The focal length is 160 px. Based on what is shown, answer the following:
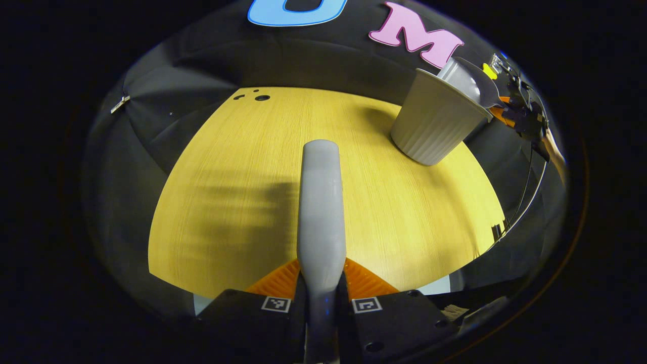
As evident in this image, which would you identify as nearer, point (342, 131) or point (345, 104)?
point (342, 131)

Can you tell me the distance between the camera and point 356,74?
0.471 m

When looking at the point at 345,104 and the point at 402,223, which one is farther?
the point at 345,104

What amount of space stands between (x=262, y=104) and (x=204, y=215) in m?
0.423

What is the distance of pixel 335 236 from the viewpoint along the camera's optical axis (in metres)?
0.110

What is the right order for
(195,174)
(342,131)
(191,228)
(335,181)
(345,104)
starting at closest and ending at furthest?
(335,181), (191,228), (195,174), (342,131), (345,104)

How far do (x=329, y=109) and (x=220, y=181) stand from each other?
404mm

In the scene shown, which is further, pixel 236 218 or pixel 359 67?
pixel 359 67

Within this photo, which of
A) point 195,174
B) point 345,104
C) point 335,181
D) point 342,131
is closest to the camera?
point 335,181

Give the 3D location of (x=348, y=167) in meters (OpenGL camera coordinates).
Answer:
(0.054, 0.043, -0.336)

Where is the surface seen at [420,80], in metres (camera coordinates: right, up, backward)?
(0.227, 0.275, -0.248)

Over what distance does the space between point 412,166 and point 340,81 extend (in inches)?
18.23

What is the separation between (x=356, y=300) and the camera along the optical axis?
2.72 inches

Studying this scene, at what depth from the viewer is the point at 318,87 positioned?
550mm

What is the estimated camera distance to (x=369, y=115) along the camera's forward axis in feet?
1.624

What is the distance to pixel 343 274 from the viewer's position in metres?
0.107

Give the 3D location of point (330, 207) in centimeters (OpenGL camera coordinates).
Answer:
(0.6, -1.9, -12.0)

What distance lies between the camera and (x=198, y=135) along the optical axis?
12.97 inches

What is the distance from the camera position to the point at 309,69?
453 millimetres

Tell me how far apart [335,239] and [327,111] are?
0.463 meters

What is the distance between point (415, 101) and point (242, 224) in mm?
465

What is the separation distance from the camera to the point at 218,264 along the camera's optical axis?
0.183m
